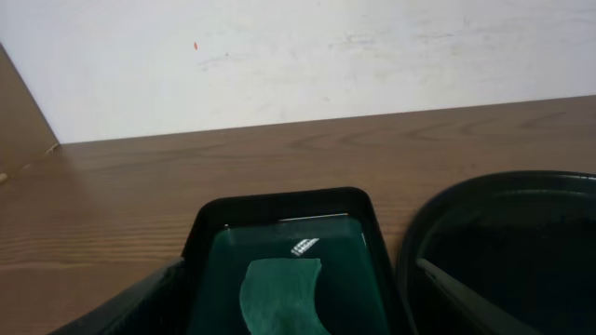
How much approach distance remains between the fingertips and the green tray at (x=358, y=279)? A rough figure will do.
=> 14 cm
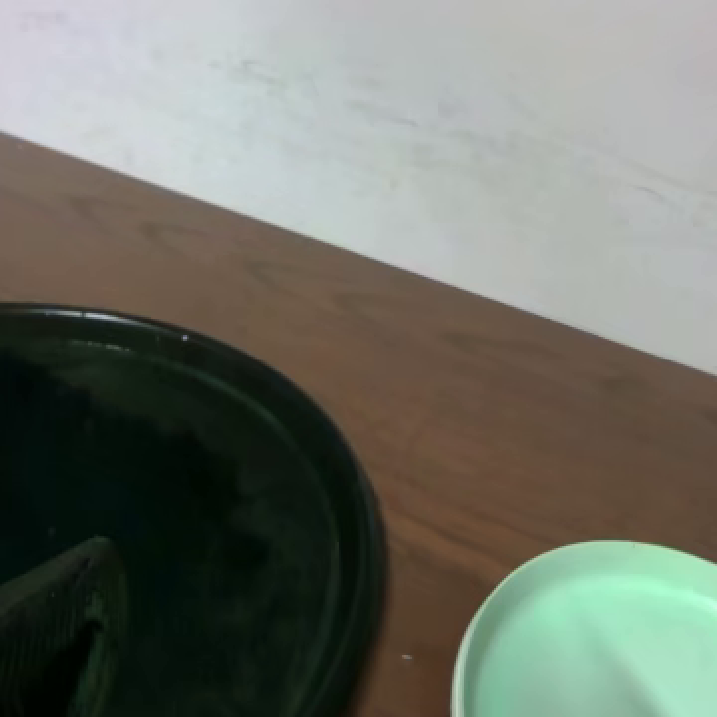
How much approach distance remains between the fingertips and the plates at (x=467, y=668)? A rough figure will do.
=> 11 cm
